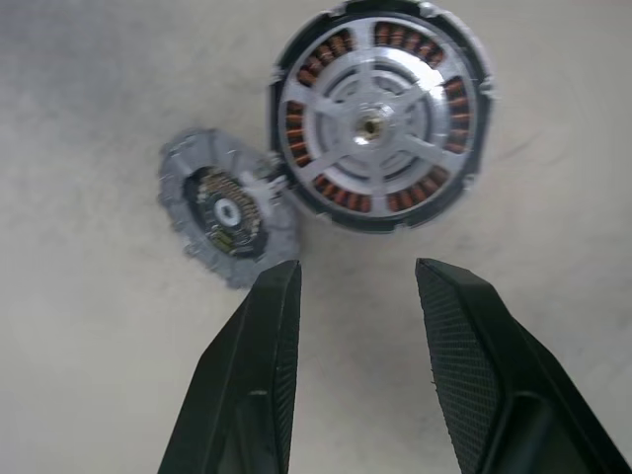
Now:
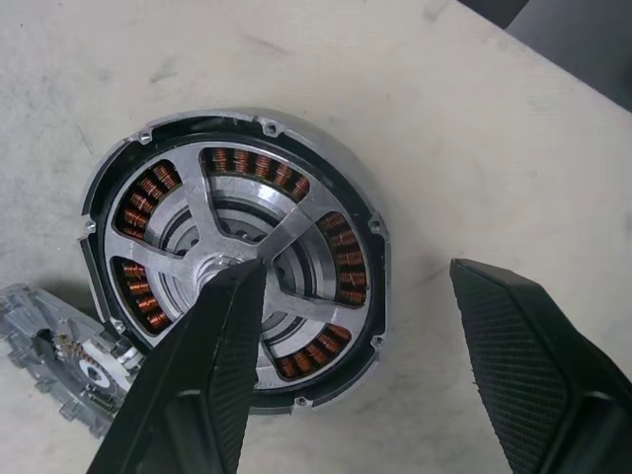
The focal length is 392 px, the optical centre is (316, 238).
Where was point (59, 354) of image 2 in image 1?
[200, 196]
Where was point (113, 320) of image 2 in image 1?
[270, 154]
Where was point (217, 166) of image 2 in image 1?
[381, 39]
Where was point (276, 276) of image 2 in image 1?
[406, 123]
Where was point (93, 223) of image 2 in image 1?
[281, 73]
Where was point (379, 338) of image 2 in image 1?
[470, 177]
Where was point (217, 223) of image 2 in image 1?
[373, 80]
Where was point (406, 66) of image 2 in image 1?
out of view
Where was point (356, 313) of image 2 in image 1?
[456, 159]
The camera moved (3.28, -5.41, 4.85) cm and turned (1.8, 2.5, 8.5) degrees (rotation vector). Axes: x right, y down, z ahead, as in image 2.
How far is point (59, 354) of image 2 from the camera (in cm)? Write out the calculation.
Same point in image 1: (200, 196)
Lens distortion: small
Corrected for the turn = (200, 196) rotated by (-1.8, -2.5, -8.5) degrees = (177, 227)
Shift in y = 227 − 354 = -127 px
Pixels from centre = 227 − 238 = -11 px
Depth = (focal length × move down − pixels from centre × move ahead) / shift = (392 × (-5.41) − (-11) × 4.85) / (-127) = (-2120.72 − (-53.35)) / (-127) = -2067.37 / (-127) = 16.3 cm
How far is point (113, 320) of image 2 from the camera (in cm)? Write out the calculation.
Same point in image 1: (270, 154)
Lens distortion: small
Corrected for the turn = (270, 154) rotated by (-1.8, -2.5, -8.5) degrees = (242, 175)
Shift in y = 175 − 320 = -145 px
Pixels from centre = 175 − 238 = -63 px
Depth = (focal length × move down − pixels from centre × move ahead) / shift = (392 × (-5.41) − (-63) × 4.85) / (-145) = (-2120.72 − (-305.55)) / (-145) = -1815.17 / (-145) = 12.5 cm
